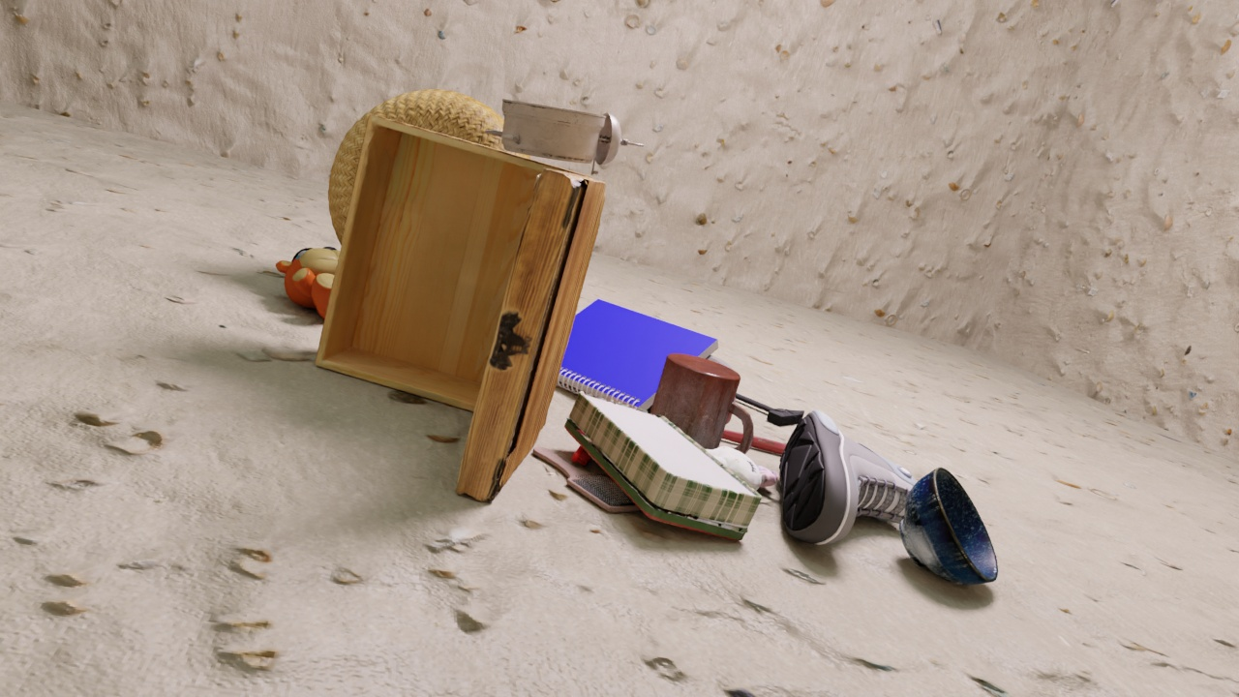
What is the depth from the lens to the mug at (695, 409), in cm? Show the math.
Opposite edges: (653, 397), (753, 431)
Physical size across the line of sight ≈ 11.9 cm
Size in the image = √((753 - 653)² + (431 - 397)²) = 106 px
Focal length ≈ 890 px
Depth = focal length · physical size / size in the image = 890 · 11.9 / 106 = 99.9 cm
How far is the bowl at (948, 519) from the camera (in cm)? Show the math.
Opposite edges: (926, 475), (985, 583)
Physical size across the line of sight ≈ 11.9 cm
Size in the image = √((985 - 926)² + (583 - 475)²) = 123 px
Depth = focal length · physical size / size in the image = 890 · 11.9 / 123 = 86.1 cm
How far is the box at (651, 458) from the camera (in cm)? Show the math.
Opposite edges: (575, 400), (744, 535)
Physical size across the line of sight ≈ 20.5 cm
Size in the image = √((744 - 575)² + (535 - 400)²) = 216 px
Depth = focal length · physical size / size in the image = 890 · 20.5 / 216 = 84.5 cm
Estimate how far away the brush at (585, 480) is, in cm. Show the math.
Opposite edges: (543, 447), (627, 513)
Physical size across the line of sight ≈ 10.0 cm
Size in the image = √((627 - 543)² + (513 - 447)²) = 107 px
Depth = focal length · physical size / size in the image = 890 · 10.0 / 107 = 83.2 cm
